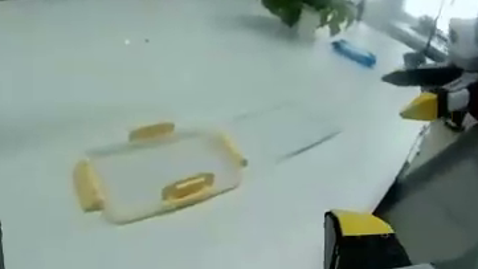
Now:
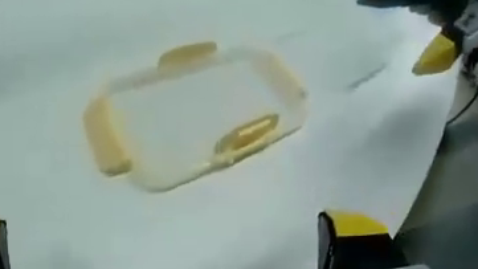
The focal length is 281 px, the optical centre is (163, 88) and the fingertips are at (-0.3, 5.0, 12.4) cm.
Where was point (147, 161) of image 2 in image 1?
[114, 202]
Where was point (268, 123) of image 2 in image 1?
[202, 180]
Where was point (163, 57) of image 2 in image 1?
[132, 134]
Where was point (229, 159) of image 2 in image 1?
[172, 205]
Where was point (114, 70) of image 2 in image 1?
[94, 140]
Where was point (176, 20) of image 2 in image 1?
[148, 105]
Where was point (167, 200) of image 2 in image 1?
[126, 230]
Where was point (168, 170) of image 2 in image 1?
[129, 209]
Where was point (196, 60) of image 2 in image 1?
[158, 137]
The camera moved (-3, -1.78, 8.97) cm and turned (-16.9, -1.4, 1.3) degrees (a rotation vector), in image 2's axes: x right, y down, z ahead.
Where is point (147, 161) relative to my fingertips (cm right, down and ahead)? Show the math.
In image 1: (114, 202)
Lens distortion: too large to triangulate
Depth by eye ≈ 20.5 cm
Right of the camera = (x − centre x) × depth ÷ focal length = (147 − 163) × 20.5 ÷ 281 = -1.2 cm
Down from the camera = (y − centre y) × depth ÷ focal length = (161 − 88) × 20.5 ÷ 281 = 5.3 cm
From the fingertips = (right, down, depth) − fingertips = (-1.2, 5.3, 20.5) − (-0.3, 5.0, 12.4) = (-0.9, 0.3, 8.1) cm
Between the fingers? no
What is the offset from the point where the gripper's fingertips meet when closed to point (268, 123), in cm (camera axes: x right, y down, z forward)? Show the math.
In image 1: (202, 180)
Lens distortion: small
Corrected for the turn = (202, 180) rotated by (16.9, 1.4, -1.3) degrees = (208, 93)
Shift in x = 208 − 268 = -60 px
Pixels from centre = 208 − 163 = 45 px
Depth = (focal length × move right − pixels from centre × move ahead) ÷ shift = (281 × (-3) − 45 × 8.97) ÷ (-60) = (-843 − 403.65) ÷ (-60) = -1246.65 ÷ (-60) = 20.8 cm
Right of the camera ≈ 8.2 cm
Down from the camera ≈ 2.7 cm
From the fingertips = (right, down, depth) − fingertips = (8.2, 2.7, 20.8) − (-0.3, 5.0, 12.4) = (8.5, -2.3, 8.4) cm
Between the fingers? no
